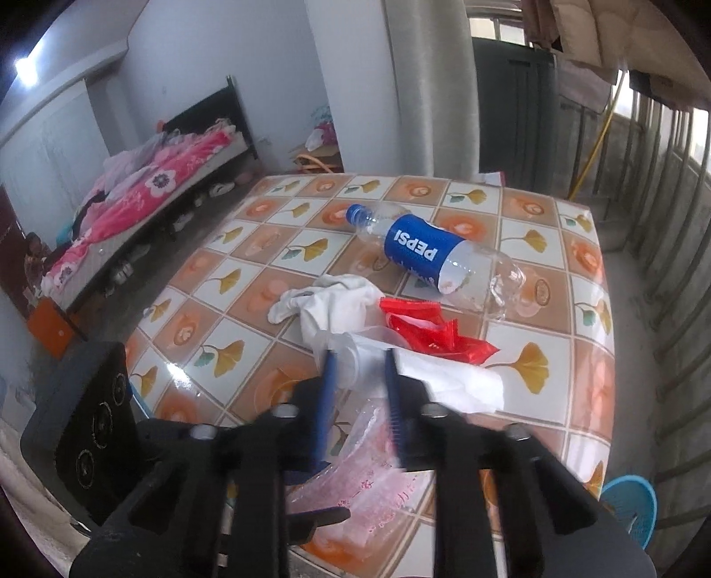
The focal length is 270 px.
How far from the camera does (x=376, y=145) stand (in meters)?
0.926

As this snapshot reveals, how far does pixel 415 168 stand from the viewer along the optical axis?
2.836 feet

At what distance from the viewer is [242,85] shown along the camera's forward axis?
161.6 centimetres

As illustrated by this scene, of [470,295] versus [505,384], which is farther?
[470,295]

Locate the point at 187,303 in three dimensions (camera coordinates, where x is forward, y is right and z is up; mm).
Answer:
(325, -243, -9)

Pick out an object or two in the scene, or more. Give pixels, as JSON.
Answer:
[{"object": "blue basin", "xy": [631, 503]}]

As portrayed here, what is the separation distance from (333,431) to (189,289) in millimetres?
303

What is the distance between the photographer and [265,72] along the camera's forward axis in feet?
4.845

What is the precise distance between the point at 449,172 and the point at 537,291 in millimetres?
740

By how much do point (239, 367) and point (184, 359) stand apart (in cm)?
8.3

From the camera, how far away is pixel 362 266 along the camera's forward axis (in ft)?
1.034

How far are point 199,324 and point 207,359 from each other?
63mm

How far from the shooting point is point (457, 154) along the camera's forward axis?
77.8 cm

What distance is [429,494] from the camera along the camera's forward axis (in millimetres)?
143

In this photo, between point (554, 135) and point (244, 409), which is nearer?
point (244, 409)

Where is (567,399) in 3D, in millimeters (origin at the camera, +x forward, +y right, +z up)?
(161, 163, -81)

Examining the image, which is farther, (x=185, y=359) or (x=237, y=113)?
(x=237, y=113)

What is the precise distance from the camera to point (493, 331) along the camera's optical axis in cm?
22.3
